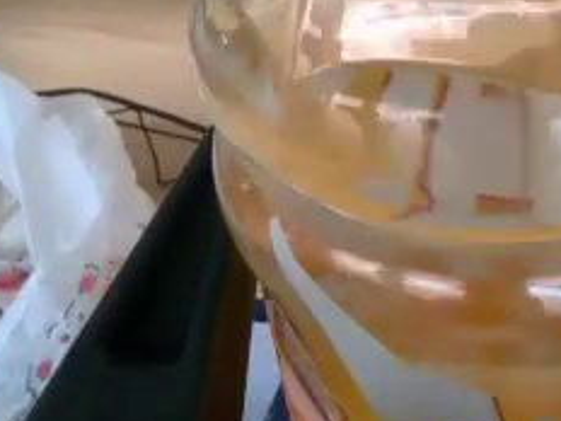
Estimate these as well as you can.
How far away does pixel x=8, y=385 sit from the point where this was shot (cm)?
39.7 cm
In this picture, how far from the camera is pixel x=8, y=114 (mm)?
477 mm
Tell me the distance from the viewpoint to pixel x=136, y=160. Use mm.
656 mm
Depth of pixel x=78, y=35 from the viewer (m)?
0.739 m
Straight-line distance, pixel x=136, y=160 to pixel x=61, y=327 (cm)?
27.1 cm
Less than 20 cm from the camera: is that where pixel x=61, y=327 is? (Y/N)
N
